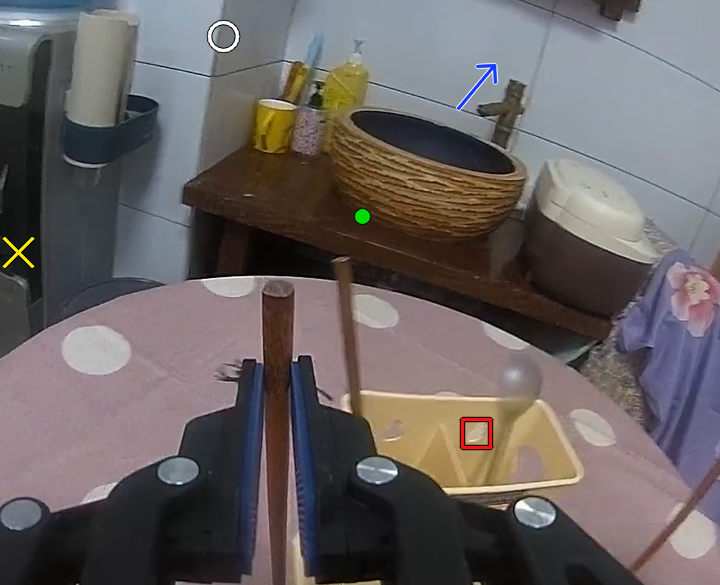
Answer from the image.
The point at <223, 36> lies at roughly 78.3cm from the camera.
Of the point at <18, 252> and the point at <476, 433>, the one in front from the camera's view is the point at <476, 433>.
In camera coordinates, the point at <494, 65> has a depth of 108.0cm.
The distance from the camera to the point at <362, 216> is 90.6cm.
